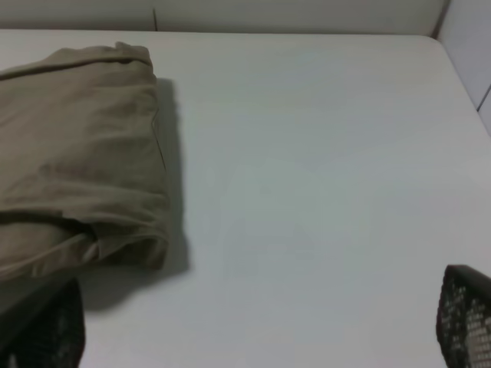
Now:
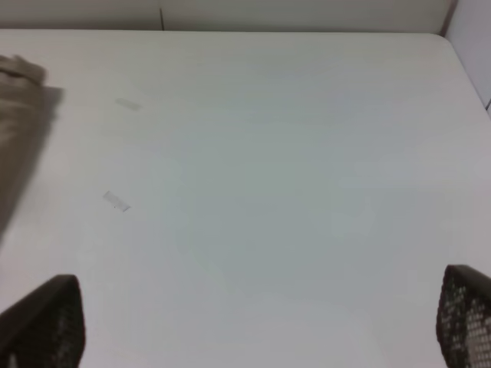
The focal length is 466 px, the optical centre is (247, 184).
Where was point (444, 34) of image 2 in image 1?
[436, 37]
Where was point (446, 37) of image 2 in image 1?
[438, 39]
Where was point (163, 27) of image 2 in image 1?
[156, 28]
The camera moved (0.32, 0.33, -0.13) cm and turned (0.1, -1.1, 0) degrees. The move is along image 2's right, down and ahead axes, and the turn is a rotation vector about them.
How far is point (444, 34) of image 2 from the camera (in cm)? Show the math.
In image 1: (436, 37)
Lens distortion: small
With the camera's turn undone = (436, 37) rotated by (-0.1, 1.1, 0) degrees = (446, 37)
Disparity in y = 37 - 34 = 3 px, too small to triangulate
Depth by eye ≈ 62.0 cm
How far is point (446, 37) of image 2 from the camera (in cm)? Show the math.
In image 1: (438, 39)
Lens distortion: small
With the camera's turn undone = (438, 39) rotated by (-0.1, 1.1, 0) degrees = (448, 39)
Disparity in x = 448 - 446 = 2 px, too small to triangulate
Depth by eye ≈ 61.7 cm
